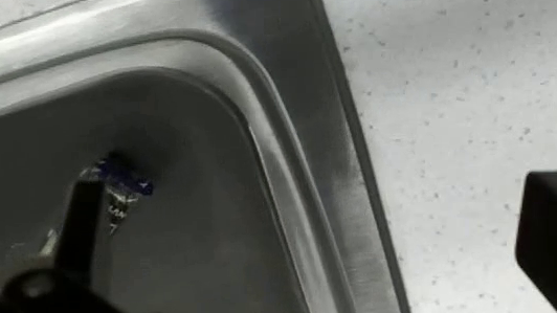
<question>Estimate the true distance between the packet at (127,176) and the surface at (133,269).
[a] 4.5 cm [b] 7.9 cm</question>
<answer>b</answer>
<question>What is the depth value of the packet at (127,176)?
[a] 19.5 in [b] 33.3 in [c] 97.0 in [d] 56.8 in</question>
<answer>a</answer>
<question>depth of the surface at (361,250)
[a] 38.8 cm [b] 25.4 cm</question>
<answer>a</answer>
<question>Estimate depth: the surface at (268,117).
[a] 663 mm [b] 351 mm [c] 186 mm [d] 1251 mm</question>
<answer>b</answer>
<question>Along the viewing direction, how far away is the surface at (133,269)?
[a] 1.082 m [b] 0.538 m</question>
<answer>b</answer>
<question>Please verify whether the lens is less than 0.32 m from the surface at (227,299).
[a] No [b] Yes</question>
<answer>a</answer>
